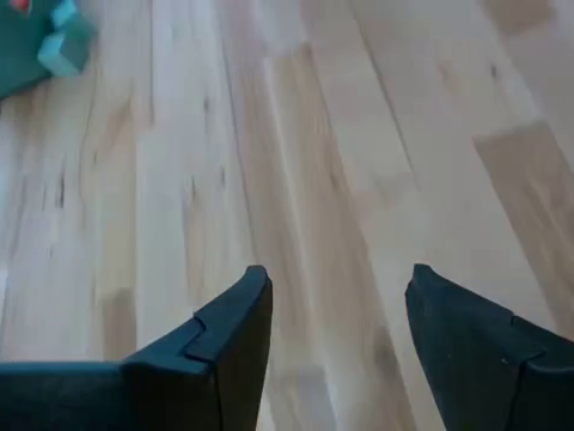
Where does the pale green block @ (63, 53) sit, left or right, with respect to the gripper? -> left
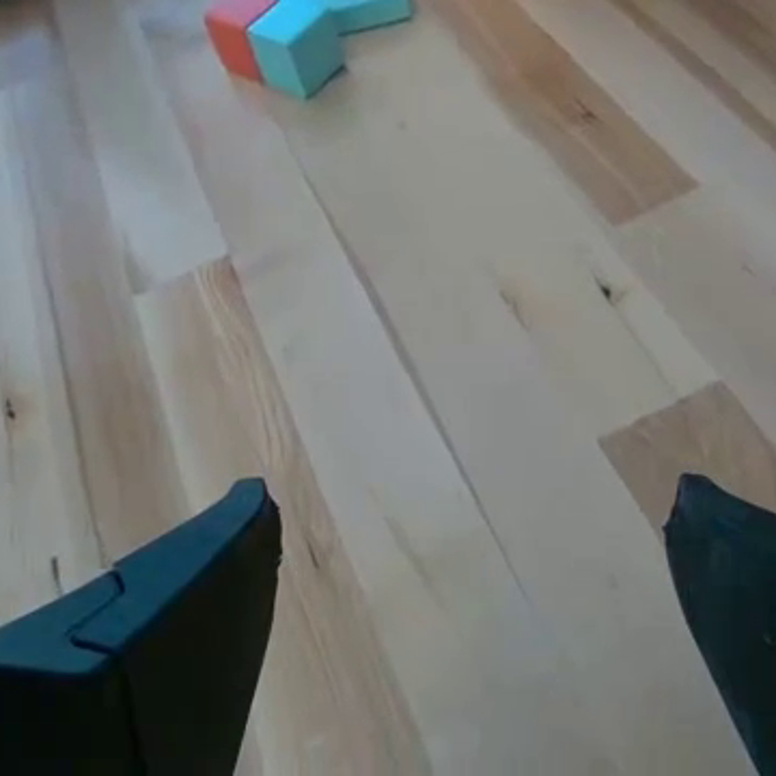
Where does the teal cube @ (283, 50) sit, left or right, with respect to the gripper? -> left
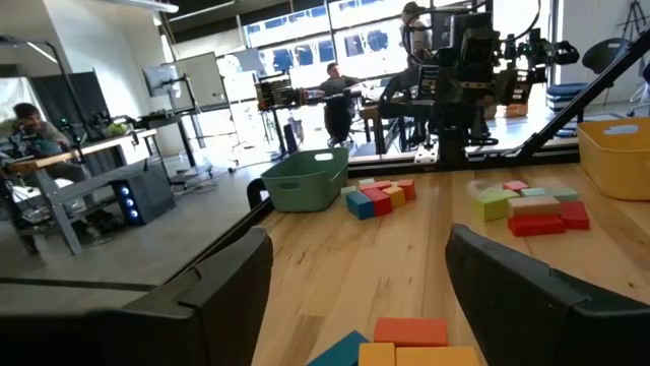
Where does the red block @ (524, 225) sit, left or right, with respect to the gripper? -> right
